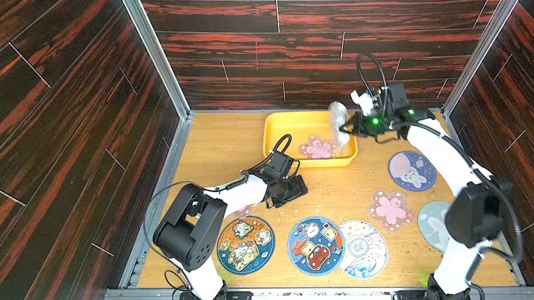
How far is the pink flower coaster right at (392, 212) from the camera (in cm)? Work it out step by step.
Edge pixels: (390, 232), (393, 192)
Physical size ≈ 14.0 cm
Apparent size = sqrt((393 - 390)^2 + (232 - 192)^2) = 40 px
Focal length ≈ 270 px
Depth = focal length * physical size / apparent size = 270 * 14.0 / 40 = 94.5 cm
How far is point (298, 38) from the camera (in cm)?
96.0
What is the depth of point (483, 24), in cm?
94.0
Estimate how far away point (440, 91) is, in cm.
117.9
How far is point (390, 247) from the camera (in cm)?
85.3
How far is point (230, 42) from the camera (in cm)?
97.7
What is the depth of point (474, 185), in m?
0.490
